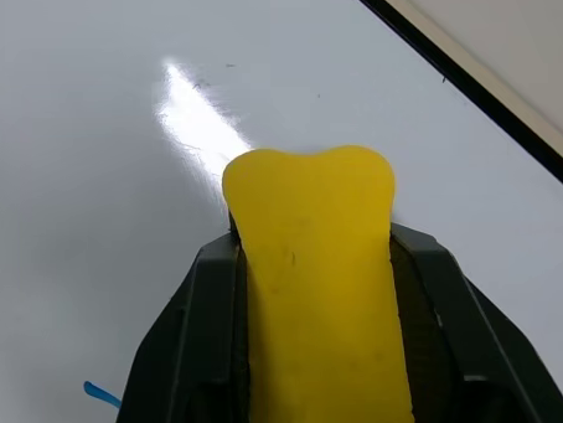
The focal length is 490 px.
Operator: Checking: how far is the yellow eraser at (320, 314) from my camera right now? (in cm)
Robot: 8.6 cm
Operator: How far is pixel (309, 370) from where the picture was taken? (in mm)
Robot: 82 mm
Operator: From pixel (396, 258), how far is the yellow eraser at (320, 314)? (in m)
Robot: 0.017 m
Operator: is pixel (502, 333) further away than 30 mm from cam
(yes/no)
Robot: yes
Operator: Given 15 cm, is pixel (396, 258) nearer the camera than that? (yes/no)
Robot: yes
